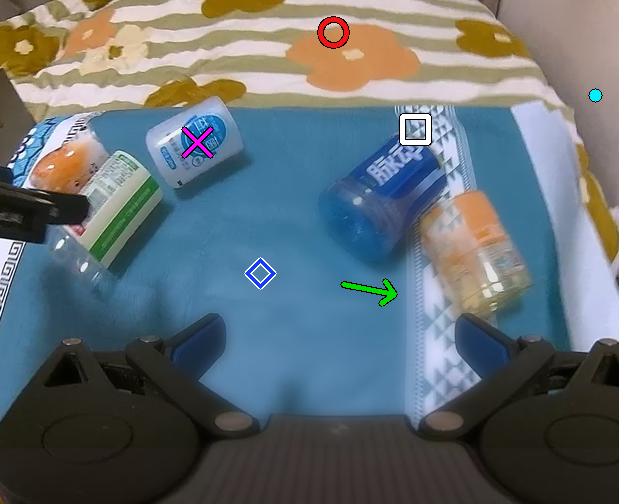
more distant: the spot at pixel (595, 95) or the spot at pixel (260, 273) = spot at pixel (595, 95)
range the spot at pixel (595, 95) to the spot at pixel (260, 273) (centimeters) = 86.5
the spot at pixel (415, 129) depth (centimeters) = 32.7
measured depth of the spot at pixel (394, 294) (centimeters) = 25.2
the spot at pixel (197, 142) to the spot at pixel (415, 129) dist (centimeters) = 20.6
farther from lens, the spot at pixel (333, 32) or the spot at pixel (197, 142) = spot at pixel (333, 32)
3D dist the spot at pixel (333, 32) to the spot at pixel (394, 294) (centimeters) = 70.3
